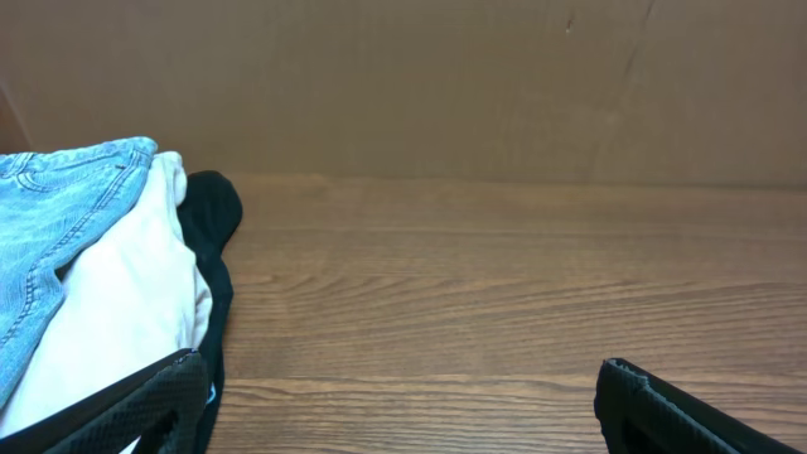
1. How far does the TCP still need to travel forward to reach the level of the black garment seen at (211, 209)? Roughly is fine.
~346 mm
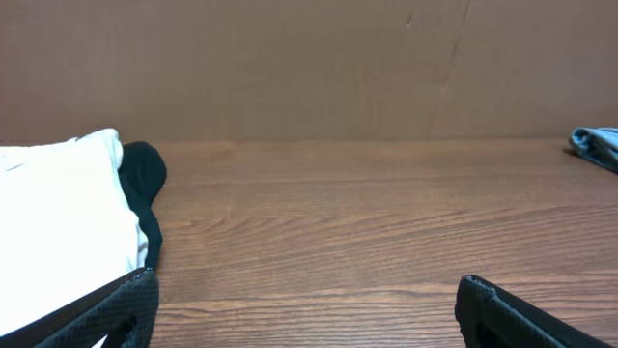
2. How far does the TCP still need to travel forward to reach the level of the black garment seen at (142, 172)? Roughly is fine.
~332 mm
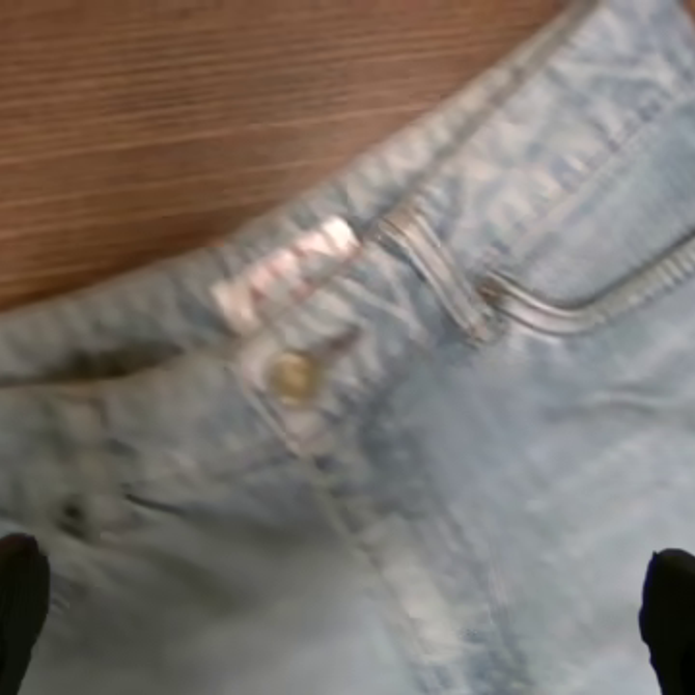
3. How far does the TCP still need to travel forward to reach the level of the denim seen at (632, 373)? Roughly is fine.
~137 mm
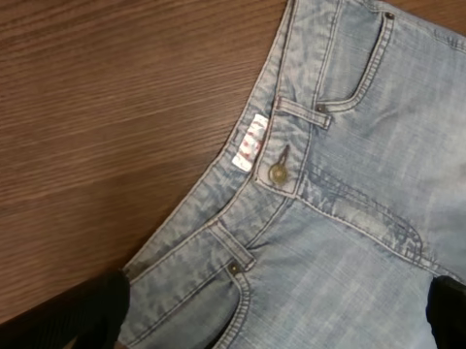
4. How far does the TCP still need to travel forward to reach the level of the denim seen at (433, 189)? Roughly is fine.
~210 mm
